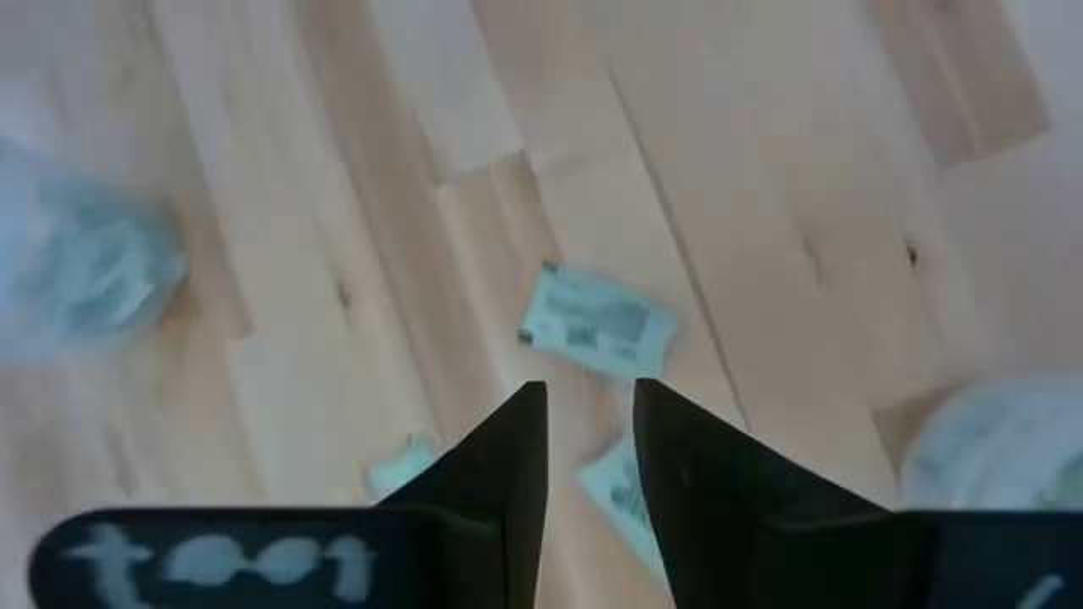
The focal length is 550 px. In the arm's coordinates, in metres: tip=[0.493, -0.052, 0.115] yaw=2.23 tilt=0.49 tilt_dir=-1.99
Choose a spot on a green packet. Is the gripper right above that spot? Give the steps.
Green packet: pixel (593, 322)
Going straight down, the gripper lands at: (641, 377)
Offset right in the image ≈ -0.018 m
Offset up in the image ≈ 0.022 m
Image right, in the arm's axes = (cos(yaw), sin(yaw)) = (cos(2.23), sin(2.23)) = (-0.612, 0.790)
Image up, in the arm's axes = (-sin(yaw), cos(yaw)) = (-0.790, -0.612)
Move = offset right × image right + offset up × image up = -0.018 × (-0.612, 0.790) + 0.022 × (-0.790, -0.612) = (-0.006, -0.028) m
Goal = tip + move = (0.493, -0.052) + (-0.006, -0.028) = (0.487, -0.080) m
Distance to move = √((-0.006)² + (-0.028)²) = 0.029 m
Lined up (within 0.02 m)? 0.029 ≥ 0.02, so no
